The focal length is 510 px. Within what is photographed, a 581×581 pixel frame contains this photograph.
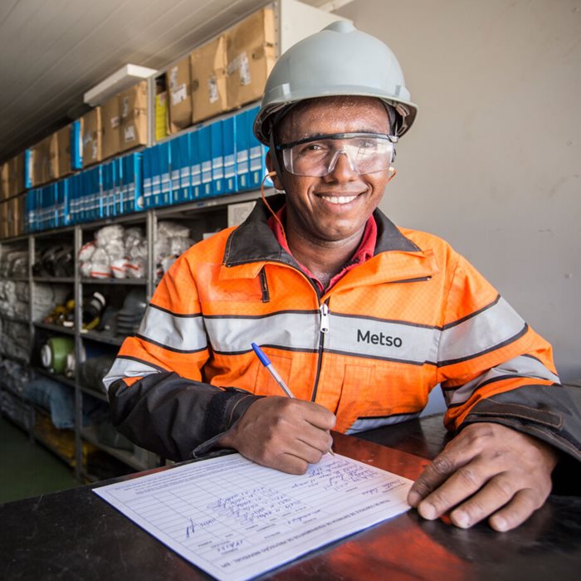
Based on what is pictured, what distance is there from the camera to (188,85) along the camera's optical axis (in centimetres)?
268

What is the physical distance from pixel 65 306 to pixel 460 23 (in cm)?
379

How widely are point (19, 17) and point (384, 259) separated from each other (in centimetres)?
295

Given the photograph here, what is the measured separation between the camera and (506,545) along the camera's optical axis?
573 mm

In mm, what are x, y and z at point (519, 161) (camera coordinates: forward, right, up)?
(1938, 867, 489)

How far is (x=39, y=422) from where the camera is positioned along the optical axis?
184 inches

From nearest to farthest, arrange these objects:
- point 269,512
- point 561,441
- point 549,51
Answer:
point 269,512, point 561,441, point 549,51

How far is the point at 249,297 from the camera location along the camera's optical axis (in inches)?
49.9

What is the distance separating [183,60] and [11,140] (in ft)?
13.5

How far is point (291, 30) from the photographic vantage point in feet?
7.39

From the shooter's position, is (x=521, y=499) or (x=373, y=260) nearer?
(x=521, y=499)

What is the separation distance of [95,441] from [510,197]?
3131 mm

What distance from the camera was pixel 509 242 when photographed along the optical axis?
1988mm

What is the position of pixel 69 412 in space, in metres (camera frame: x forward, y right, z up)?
(4.06, -1.76, -0.97)

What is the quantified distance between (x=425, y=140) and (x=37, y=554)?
216 cm

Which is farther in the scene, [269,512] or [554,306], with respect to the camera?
[554,306]

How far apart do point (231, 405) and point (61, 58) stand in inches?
138

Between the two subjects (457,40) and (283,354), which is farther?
(457,40)

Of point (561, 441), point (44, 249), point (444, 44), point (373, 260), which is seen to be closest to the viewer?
point (561, 441)

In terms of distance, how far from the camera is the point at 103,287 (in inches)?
163

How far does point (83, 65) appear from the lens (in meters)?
3.66

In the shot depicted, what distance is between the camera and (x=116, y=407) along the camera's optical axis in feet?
3.79

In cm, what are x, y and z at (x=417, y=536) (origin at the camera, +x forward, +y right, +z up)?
(59, 15, -28)
